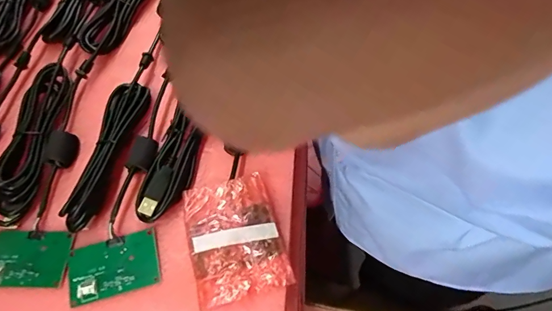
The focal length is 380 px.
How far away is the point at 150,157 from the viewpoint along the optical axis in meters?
0.342

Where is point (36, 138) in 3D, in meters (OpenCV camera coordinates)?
(-0.220, -0.016, 0.348)

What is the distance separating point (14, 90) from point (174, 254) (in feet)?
0.815

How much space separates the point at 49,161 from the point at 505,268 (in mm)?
439

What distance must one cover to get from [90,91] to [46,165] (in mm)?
93

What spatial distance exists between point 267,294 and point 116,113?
213 mm

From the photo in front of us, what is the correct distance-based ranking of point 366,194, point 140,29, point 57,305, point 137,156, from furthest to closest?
1. point 140,29
2. point 366,194
3. point 137,156
4. point 57,305

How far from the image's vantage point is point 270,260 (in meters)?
0.297

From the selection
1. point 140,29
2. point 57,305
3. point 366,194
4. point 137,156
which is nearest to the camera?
point 57,305

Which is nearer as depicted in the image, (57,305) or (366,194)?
(57,305)

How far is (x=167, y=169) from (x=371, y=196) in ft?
0.653

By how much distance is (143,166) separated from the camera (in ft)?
1.110

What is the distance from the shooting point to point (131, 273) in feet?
0.989

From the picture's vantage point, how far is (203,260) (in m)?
0.296

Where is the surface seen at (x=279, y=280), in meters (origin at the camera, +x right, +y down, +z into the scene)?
(0.002, 0.095, 0.291)

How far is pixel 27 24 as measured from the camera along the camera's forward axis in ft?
1.453

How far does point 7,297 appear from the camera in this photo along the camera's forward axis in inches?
11.81

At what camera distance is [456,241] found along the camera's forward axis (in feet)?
1.112

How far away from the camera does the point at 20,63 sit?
396mm

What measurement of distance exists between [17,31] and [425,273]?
1.750ft

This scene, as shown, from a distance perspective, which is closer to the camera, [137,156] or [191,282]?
[191,282]

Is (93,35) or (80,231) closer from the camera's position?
(80,231)

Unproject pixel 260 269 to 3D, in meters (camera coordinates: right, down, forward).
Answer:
(-0.012, 0.088, 0.295)
